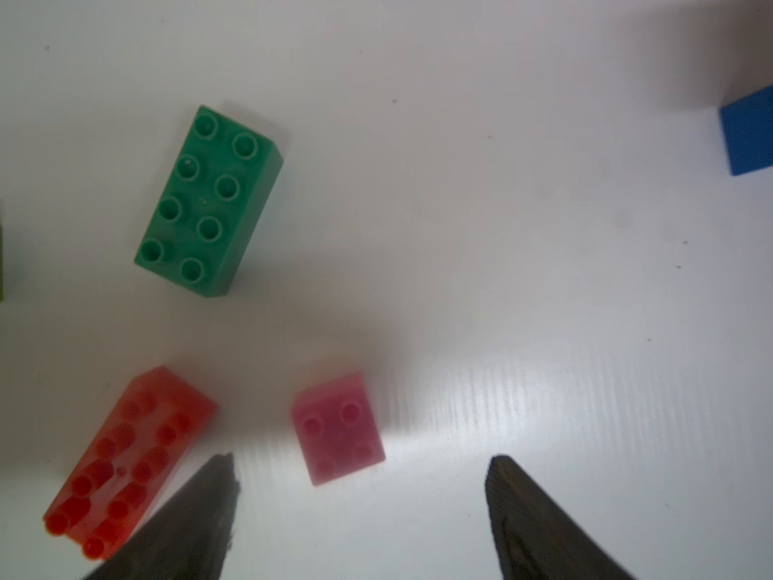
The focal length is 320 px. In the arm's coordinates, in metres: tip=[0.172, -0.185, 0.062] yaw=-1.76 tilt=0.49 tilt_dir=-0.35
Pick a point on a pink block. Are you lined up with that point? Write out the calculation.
Pink block: at (332, 413)
Where the gripper would land: (354, 424)
Error right in the image ≈ -0.009 m
Error up in the image ≈ 0.003 m
Image right, in the arm's axes = (cos(yaw), sin(yaw)) = (cos(-1.76), sin(-1.76)) = (-0.188, -0.982)
Image up, in the arm's axes = (-sin(yaw), cos(yaw)) = (0.982, -0.188)
Move = error right × image right + error up × image up = -0.009 × (-0.188, -0.982) + 0.003 × (0.982, -0.188) = (0.005, 0.008) m
Target = tip + move = (0.172, -0.185) + (0.005, 0.008) = (0.177, -0.177) m
Length of the move = √(0.005² + 0.008²) = 0.009 m
Lined up (within 0.02 m)? 0.009 < 0.02, so yes
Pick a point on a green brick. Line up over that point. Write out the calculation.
Green brick: at (229, 162)
Where the gripper would land: (354, 424)
Error right in the image ≈ -0.048 m
Error up in the image ≈ 0.096 m
Image right, in the arm's axes = (cos(yaw), sin(yaw)) = (cos(-1.76), sin(-1.76)) = (-0.188, -0.982)
Image up, in the arm's axes = (-sin(yaw), cos(yaw)) = (0.982, -0.188)
Move = error right × image right + error up × image up = -0.048 × (-0.188, -0.982) + 0.096 × (0.982, -0.188) = (0.103, 0.029) m
Target = tip + move = (0.172, -0.185) + (0.103, 0.029) = (0.275, -0.156) m
Length of the move = √(0.103² + 0.029²) = 0.107 m
Lined up to begin with (within 0.02 m)? 0.107 ≥ 0.02, so no
